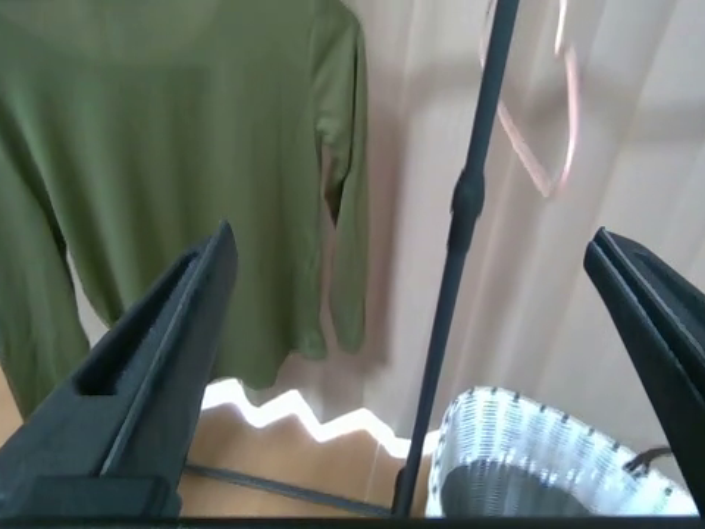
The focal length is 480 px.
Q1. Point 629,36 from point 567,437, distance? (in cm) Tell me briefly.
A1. A string stretched from point 629,36 to point 567,437 would measure 53.6 cm.

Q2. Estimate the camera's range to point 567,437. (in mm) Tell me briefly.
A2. The estimated depth of point 567,437 from the camera is 621 mm.

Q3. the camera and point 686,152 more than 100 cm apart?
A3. Nope.

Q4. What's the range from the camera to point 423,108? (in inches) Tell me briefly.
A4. Point 423,108 lies at roughly 27.0 in from the camera.

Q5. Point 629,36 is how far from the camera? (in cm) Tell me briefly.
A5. The estimated depth of point 629,36 from the camera is 59.2 cm.

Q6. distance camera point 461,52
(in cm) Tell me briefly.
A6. Point 461,52 is at a depth of 63.5 cm.

